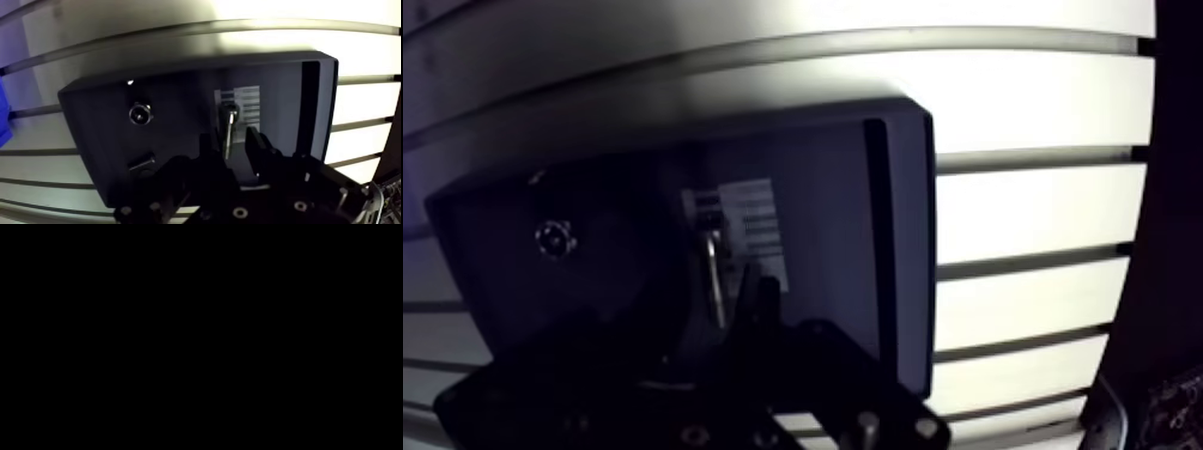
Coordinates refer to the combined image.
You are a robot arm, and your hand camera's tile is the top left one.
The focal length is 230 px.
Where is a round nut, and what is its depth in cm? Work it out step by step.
Pixel: (141, 113)
Endpoints: (128, 114), (152, 114)
Apparent size = 152 − 128 = 24 px
Real size ≈ 1.8 cm
Distance from the camera = focal length × real size ÷ apparent size = 230 × 1.8 ÷ 24 = 17.2 cm
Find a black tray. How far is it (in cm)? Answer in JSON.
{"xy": [89, 137], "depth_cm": 18.5}
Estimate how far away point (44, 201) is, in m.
0.26
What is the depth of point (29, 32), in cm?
15.9
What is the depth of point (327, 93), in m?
0.15
